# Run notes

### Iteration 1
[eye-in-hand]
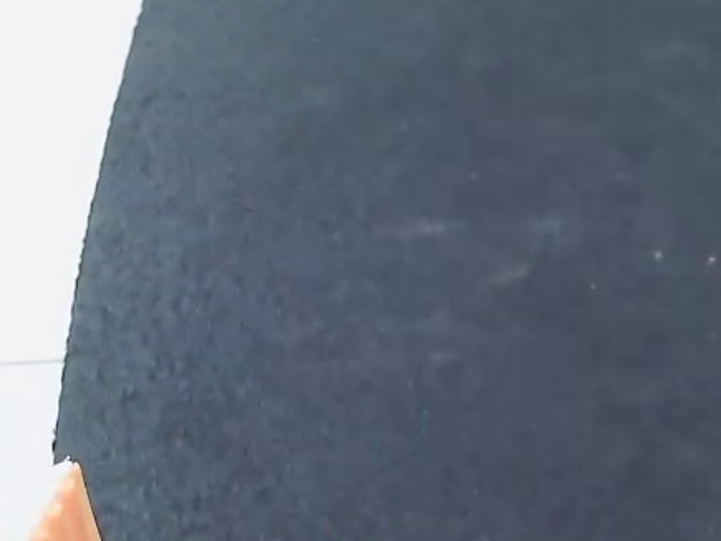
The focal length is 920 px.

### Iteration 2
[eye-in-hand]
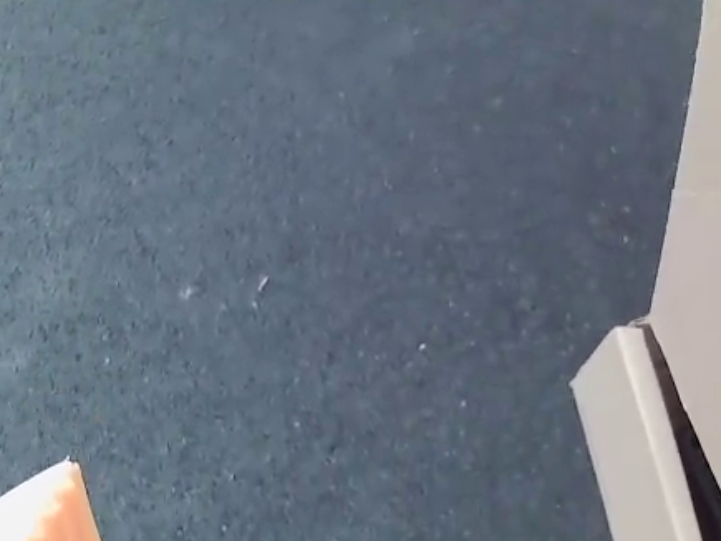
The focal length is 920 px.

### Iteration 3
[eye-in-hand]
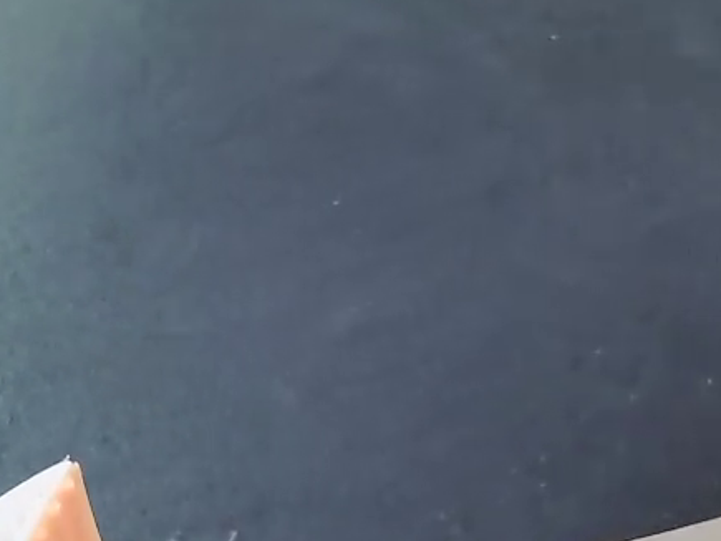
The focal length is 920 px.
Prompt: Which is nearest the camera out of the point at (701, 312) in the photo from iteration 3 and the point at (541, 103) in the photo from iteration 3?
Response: The point at (701, 312) in the photo from iteration 3.

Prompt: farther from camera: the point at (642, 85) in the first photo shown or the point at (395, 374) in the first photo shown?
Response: The point at (642, 85) in the first photo shown.

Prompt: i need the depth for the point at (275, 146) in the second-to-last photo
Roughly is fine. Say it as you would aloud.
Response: Three hundred twelve millimetres.

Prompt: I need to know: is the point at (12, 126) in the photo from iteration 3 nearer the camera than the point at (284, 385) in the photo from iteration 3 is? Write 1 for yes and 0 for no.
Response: 0

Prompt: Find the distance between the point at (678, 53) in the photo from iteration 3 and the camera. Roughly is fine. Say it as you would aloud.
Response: Four hundred twenty-one millimetres.

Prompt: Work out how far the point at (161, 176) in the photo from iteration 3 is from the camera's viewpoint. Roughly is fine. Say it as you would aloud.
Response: Four hundred twenty-nine millimetres.

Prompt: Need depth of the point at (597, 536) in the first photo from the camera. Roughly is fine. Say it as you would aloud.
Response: Three hundred fifty-one millimetres.

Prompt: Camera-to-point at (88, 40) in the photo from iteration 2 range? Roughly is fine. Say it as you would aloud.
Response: Three hundred thirty-five millimetres.

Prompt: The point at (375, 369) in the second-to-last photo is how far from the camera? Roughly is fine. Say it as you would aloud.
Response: Two hundred eighty-seven millimetres.

